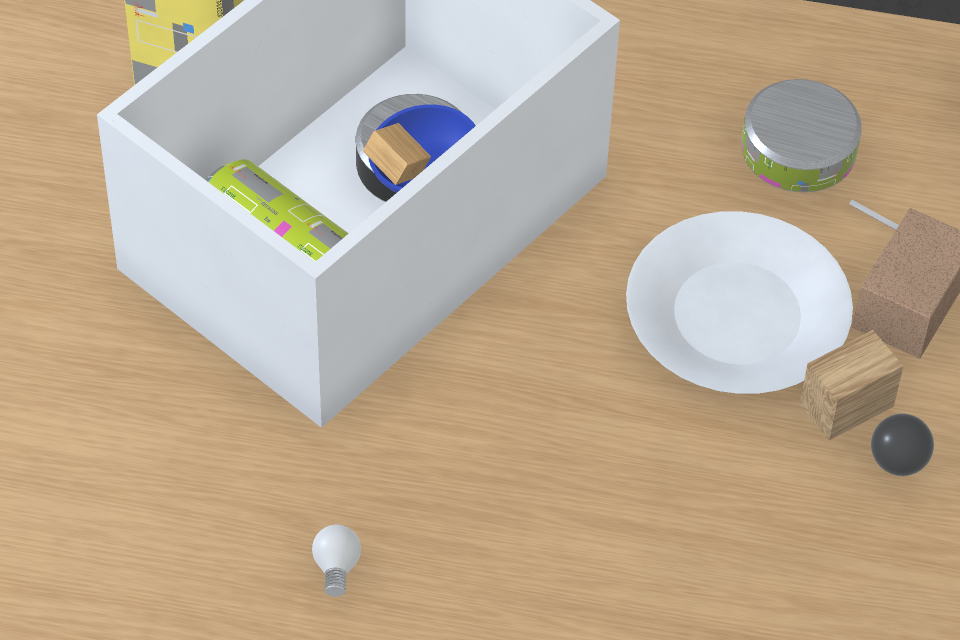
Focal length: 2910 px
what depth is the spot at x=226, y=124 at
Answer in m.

2.05m

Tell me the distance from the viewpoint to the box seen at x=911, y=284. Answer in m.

2.01m

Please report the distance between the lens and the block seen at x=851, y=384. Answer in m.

1.96m

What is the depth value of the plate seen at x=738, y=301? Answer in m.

2.05m

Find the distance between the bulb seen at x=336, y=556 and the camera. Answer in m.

1.90m

